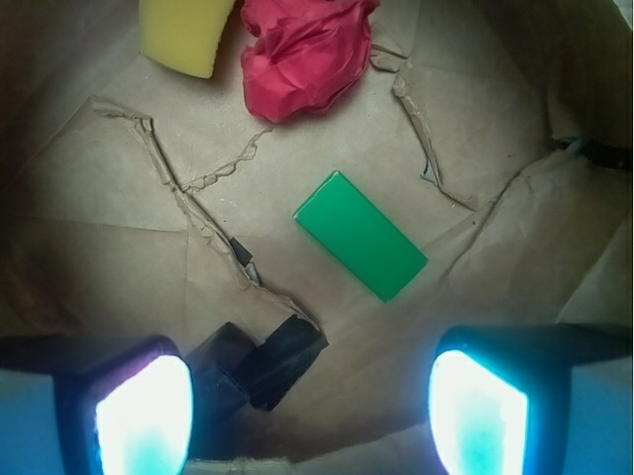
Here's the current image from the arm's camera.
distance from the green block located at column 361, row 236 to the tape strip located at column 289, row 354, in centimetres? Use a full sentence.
The estimated distance from the tape strip located at column 289, row 354 to the green block located at column 361, row 236 is 7.2 centimetres.

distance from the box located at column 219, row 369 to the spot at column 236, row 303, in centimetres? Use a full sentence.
The estimated distance from the spot at column 236, row 303 to the box located at column 219, row 369 is 4.1 centimetres.

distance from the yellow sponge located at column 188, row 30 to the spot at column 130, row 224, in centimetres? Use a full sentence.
The estimated distance from the spot at column 130, row 224 to the yellow sponge located at column 188, row 30 is 9.1 centimetres.

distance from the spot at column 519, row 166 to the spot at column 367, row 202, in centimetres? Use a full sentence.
The estimated distance from the spot at column 367, row 202 to the spot at column 519, row 166 is 7.8 centimetres.

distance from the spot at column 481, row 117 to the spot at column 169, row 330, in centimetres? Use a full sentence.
The estimated distance from the spot at column 169, row 330 to the spot at column 481, row 117 is 18.6 centimetres.

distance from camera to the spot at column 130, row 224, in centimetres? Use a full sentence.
Relative to the camera, the spot at column 130, row 224 sits at a depth of 15.6 centimetres.

